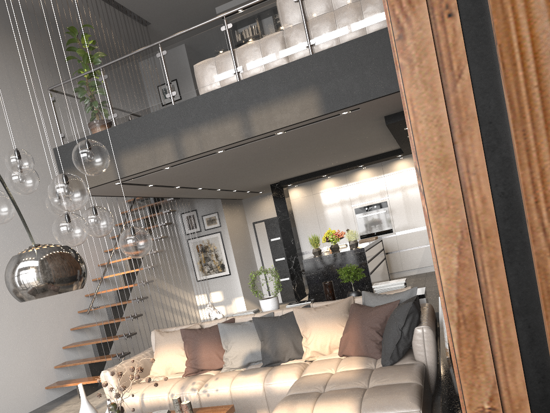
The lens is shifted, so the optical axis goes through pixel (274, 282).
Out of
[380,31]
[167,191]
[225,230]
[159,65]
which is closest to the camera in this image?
[380,31]

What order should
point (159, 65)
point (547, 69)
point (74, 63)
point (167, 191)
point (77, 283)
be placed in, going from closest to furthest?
1. point (547, 69)
2. point (77, 283)
3. point (159, 65)
4. point (167, 191)
5. point (74, 63)

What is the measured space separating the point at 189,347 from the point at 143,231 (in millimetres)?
1724

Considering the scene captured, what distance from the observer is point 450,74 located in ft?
1.84

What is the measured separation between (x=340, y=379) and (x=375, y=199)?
647 centimetres

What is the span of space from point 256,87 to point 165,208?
581cm

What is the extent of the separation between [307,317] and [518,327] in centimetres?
385

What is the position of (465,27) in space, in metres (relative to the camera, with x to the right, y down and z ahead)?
(0.22, -0.30, 0.55)

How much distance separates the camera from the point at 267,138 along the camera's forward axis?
17.4 ft

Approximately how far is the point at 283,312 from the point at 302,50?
2.70 m

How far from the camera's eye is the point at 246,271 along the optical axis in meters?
10.9

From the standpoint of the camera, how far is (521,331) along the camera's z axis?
585 millimetres

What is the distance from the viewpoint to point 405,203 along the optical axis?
9175 mm

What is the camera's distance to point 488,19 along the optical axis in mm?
544

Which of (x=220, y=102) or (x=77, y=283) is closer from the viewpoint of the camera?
(x=77, y=283)

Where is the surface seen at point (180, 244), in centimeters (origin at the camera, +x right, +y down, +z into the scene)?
(-215, -88, 1064)

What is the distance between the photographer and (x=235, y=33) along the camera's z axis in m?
5.02

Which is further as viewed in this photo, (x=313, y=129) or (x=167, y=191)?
(x=167, y=191)

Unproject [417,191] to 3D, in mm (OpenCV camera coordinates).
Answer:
(2751, -1762, 9071)

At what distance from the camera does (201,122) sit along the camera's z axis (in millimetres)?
5218

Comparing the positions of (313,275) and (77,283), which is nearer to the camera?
(77,283)

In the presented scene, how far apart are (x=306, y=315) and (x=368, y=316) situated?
655 mm

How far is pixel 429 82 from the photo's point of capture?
57 cm
